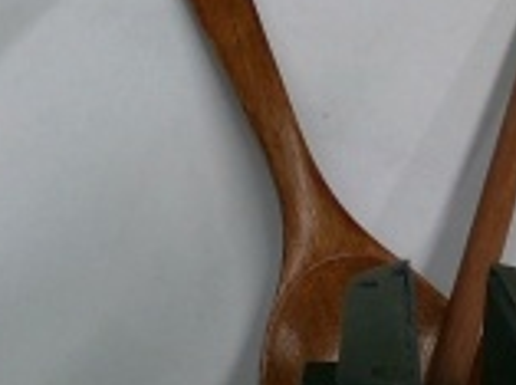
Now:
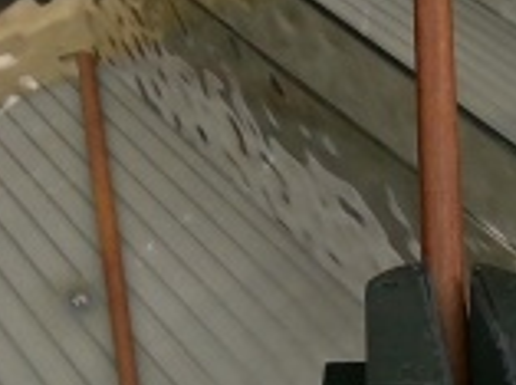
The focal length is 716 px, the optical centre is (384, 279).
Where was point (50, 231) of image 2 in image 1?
out of view
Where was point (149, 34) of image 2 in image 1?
out of view
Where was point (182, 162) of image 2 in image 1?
out of view
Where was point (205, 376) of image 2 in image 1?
out of view
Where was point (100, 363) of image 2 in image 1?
out of view
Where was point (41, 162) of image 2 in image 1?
out of view
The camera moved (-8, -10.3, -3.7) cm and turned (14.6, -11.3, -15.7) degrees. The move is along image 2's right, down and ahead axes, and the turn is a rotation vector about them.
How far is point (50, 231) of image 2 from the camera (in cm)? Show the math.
Same point in image 1: out of view, so can't triangulate
Estimated depth ≈ 26.6 cm
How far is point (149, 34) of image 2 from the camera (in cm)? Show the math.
Same point in image 1: out of view, so can't triangulate
Estimated depth ≈ 27.4 cm
